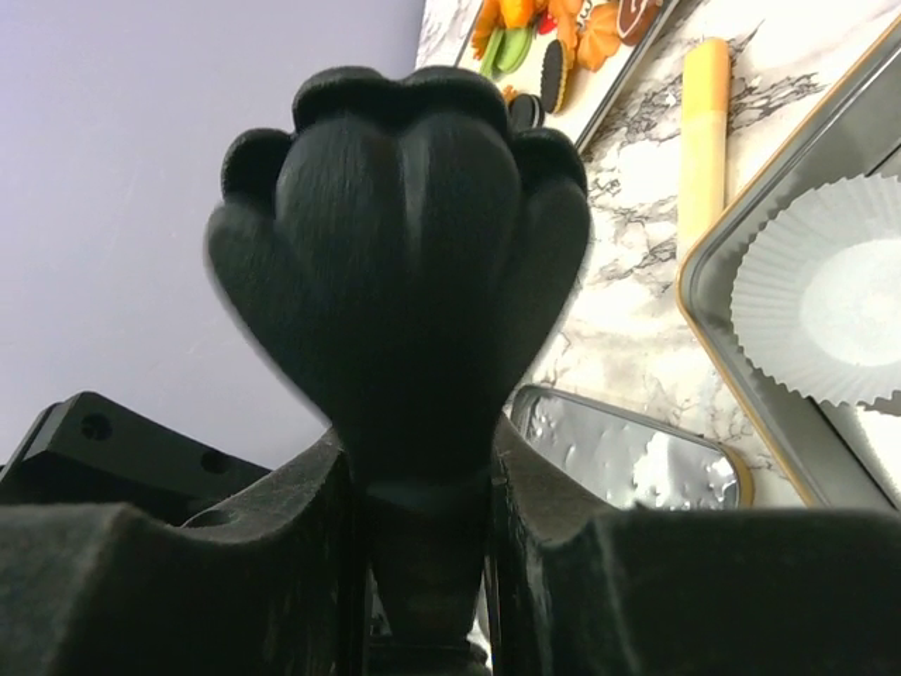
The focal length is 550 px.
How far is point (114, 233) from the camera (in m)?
0.63
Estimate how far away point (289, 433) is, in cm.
73.2
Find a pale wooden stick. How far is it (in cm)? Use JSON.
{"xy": [701, 127], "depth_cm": 27.6}
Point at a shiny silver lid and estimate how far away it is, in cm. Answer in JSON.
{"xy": [634, 451], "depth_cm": 30.5}
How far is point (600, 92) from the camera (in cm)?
37.0
